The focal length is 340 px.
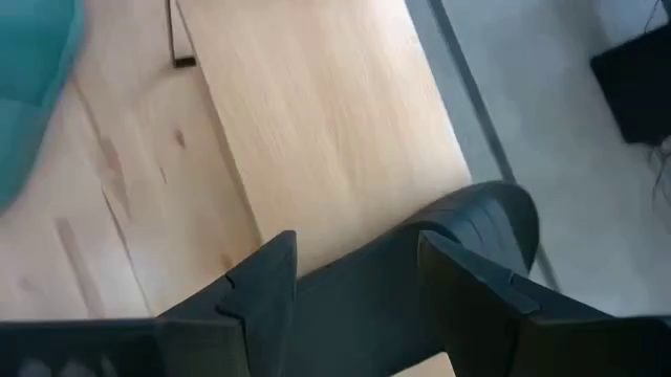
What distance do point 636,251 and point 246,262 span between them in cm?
291.3

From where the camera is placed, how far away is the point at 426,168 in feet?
0.992

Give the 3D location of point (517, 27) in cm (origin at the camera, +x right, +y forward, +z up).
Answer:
(113.7, 211.9, 100.4)

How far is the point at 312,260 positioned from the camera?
249 mm

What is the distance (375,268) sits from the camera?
0.768ft

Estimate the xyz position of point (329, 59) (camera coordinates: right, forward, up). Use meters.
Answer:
(-0.004, 0.276, 0.104)

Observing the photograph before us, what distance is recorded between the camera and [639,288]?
2134 millimetres

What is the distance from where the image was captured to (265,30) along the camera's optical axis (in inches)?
10.23

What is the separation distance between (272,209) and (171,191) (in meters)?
0.169

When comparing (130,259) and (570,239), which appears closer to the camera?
(130,259)

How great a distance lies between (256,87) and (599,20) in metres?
3.141

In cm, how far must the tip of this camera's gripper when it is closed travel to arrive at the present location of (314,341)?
12.7

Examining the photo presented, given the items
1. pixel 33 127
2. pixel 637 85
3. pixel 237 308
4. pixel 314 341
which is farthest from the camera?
pixel 637 85

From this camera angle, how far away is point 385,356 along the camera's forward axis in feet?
0.744

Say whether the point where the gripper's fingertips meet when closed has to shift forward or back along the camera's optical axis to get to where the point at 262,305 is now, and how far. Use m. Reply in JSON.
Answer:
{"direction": "back", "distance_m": 0.040}

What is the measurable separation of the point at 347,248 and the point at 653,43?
9.116 feet

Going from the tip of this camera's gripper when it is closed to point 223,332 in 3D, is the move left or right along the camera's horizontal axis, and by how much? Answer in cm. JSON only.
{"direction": "left", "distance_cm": 2.8}

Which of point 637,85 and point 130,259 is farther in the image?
point 637,85

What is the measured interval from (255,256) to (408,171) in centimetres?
22.6

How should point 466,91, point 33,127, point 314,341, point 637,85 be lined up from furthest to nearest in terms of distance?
point 637,85 > point 466,91 > point 33,127 > point 314,341

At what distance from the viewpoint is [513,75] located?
2025 millimetres

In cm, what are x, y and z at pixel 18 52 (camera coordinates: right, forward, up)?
(-27.9, 29.9, 11.9)

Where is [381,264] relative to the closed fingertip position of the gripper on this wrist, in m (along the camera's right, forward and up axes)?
(0.021, 0.127, -0.034)

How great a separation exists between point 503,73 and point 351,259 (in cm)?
214.4

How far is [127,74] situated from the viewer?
0.355 metres

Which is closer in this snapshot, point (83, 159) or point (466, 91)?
point (83, 159)

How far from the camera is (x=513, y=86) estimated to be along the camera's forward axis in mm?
2009
